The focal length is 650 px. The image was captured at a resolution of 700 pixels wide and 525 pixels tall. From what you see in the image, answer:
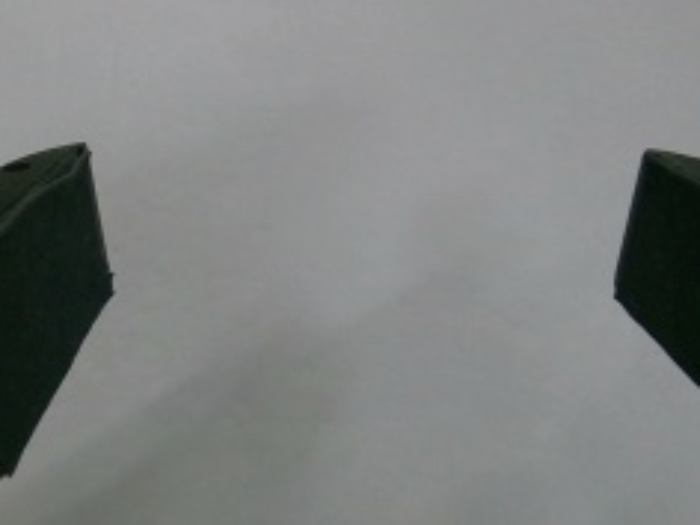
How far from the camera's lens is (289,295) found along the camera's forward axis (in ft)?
0.485

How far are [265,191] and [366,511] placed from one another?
0.079 meters

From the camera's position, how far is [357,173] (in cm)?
16.7

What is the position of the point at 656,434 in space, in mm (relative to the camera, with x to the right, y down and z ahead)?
(66, 37, 142)

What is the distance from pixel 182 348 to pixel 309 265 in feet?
0.114

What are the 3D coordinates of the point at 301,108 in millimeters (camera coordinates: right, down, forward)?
(-14, -42, 175)

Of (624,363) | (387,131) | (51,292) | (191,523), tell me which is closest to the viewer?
(51,292)

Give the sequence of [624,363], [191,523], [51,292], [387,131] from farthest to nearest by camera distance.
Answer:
[387,131] → [624,363] → [191,523] → [51,292]

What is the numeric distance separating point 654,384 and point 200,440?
0.330 ft

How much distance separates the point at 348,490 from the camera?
0.422 ft

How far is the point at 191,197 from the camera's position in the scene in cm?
15.8

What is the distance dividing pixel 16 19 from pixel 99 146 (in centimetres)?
5.6

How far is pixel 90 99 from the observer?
17.0cm

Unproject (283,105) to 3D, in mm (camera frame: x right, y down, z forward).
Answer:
(-19, -43, 176)

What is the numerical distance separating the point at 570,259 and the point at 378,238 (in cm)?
4.8

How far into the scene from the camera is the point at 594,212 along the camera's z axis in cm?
17.0

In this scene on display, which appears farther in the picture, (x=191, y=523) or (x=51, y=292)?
(x=191, y=523)

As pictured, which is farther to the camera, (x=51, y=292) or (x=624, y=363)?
(x=624, y=363)

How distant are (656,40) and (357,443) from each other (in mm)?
162

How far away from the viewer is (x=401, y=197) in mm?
165

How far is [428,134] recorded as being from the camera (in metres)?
0.176

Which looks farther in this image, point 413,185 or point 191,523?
point 413,185

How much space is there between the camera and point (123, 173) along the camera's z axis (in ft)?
0.520
